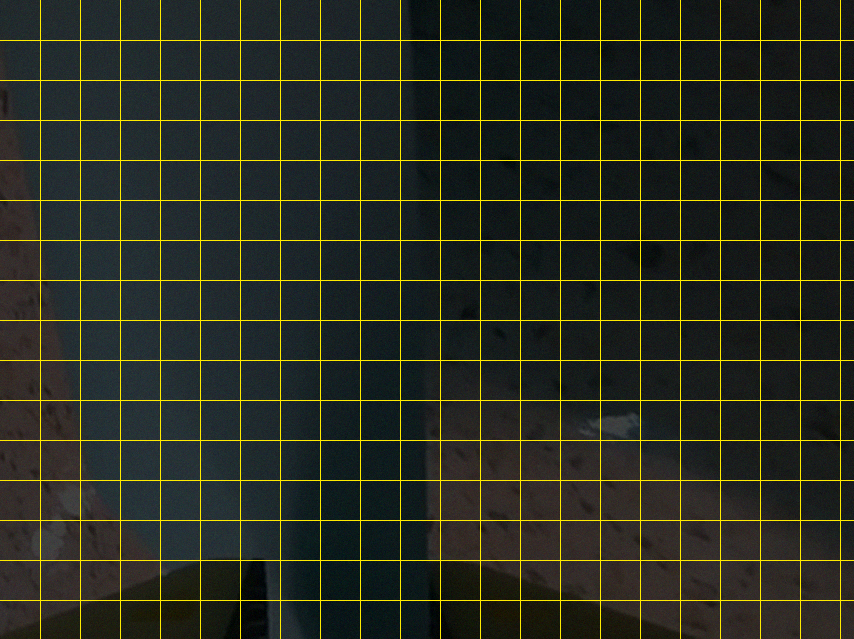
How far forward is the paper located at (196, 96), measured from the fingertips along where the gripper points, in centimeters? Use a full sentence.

The axial distance from the jaws to the paper located at (196, 96) is 2.4 centimetres.

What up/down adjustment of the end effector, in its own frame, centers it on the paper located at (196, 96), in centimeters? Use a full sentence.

In the tool frame, the up-or-down offset from the tool line to the paper located at (196, 96) is 4.4 centimetres up.

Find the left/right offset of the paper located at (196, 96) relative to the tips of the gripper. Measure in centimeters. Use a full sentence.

Compared with the fingertips, the paper located at (196, 96) sits off to the side by 1.4 centimetres left.

